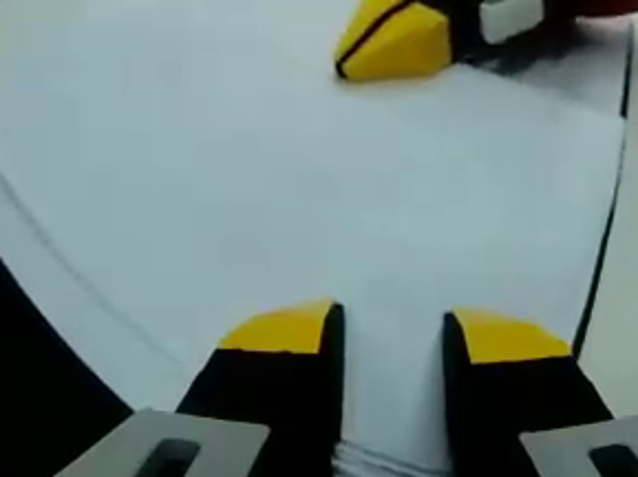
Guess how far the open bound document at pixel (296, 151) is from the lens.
185 mm
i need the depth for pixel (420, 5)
182 mm
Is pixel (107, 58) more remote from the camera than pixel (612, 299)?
Yes
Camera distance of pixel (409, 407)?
114 mm
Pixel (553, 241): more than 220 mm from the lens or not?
No
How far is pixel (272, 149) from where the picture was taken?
186 mm
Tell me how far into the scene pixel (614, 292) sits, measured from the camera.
131 mm
